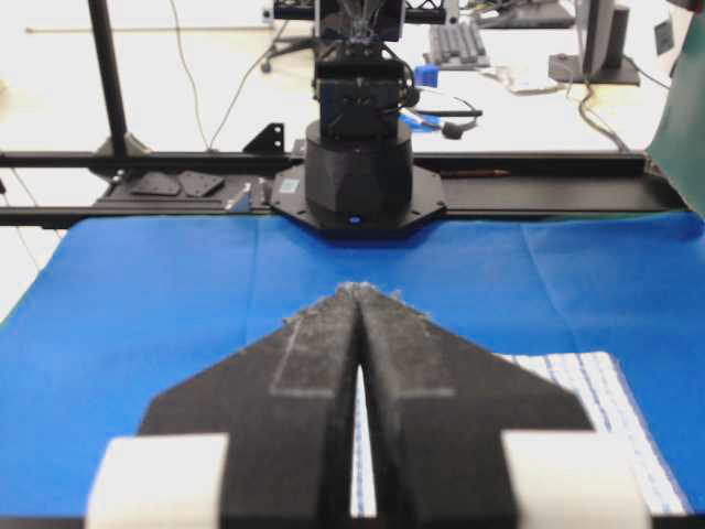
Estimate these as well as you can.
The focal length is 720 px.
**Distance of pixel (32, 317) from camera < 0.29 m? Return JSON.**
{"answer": false}

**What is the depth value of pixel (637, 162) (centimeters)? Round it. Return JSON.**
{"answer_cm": 86}

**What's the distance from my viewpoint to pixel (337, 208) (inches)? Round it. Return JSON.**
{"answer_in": 29}

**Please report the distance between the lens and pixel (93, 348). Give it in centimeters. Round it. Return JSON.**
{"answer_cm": 58}

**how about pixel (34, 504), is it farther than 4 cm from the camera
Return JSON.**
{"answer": true}

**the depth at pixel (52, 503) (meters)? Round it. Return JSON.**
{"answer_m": 0.08}

